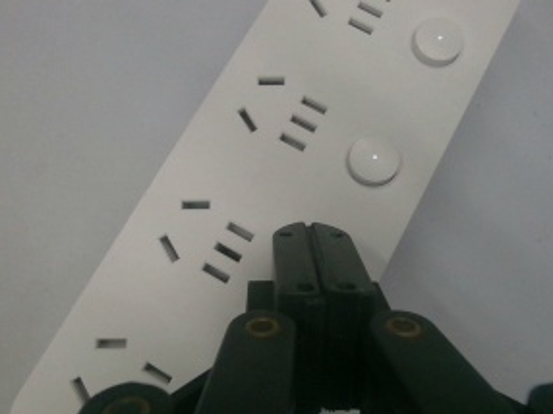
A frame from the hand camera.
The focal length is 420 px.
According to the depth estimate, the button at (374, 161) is 12 cm from the camera.
